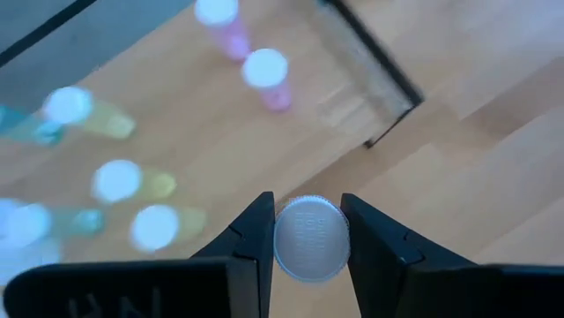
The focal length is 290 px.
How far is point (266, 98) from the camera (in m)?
0.213
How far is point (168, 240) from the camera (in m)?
0.175
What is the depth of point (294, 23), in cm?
25.2
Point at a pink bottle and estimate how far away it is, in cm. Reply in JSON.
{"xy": [265, 66], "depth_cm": 18.4}
